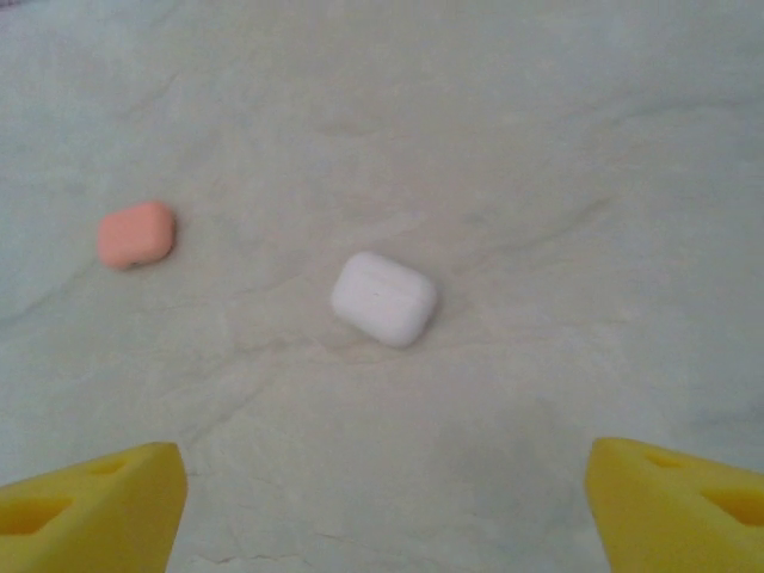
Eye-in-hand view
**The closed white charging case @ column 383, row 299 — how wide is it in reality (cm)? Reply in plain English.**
I'd put it at 5.8 cm.

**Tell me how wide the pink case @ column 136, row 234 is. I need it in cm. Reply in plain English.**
Close to 5.9 cm.

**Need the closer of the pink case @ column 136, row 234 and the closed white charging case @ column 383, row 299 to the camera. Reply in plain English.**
The closed white charging case is closer.

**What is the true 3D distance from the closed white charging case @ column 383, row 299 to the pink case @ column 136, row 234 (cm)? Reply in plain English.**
Straight line: 19.3 cm.

